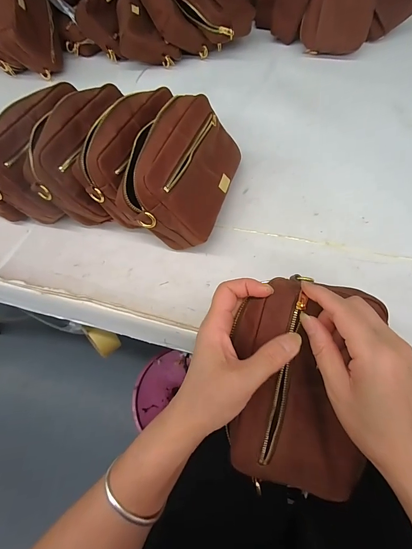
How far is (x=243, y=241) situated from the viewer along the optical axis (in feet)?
1.358

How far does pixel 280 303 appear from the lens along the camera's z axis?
267mm

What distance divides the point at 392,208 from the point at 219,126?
27.7 cm

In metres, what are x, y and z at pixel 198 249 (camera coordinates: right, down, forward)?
(-0.010, -0.036, 0.417)

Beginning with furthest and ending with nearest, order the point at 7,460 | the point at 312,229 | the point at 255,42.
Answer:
1. the point at 7,460
2. the point at 255,42
3. the point at 312,229

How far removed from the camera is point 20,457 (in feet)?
5.107

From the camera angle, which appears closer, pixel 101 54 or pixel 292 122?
pixel 292 122

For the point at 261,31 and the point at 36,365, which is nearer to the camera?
the point at 261,31

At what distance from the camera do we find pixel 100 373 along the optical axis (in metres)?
1.753

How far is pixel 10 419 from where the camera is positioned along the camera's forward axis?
4.916ft

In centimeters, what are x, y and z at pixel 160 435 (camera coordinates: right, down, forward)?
(-3.6, 12.8, 25.0)

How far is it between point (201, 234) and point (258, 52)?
593 mm

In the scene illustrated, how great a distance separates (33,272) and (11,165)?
14.2cm

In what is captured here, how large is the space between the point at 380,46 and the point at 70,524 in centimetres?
95.3

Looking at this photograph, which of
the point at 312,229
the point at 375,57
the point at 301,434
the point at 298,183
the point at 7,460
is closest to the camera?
the point at 301,434

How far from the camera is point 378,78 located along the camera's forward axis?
0.563 meters

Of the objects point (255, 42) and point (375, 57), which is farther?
point (255, 42)

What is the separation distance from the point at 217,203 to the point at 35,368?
1.520 m

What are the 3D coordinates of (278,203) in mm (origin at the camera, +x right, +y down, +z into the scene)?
(110, -108, 440)

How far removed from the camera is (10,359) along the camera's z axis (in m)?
1.446

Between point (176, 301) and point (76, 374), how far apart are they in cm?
154.0

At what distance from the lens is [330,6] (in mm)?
574

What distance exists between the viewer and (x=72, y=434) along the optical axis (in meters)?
1.702
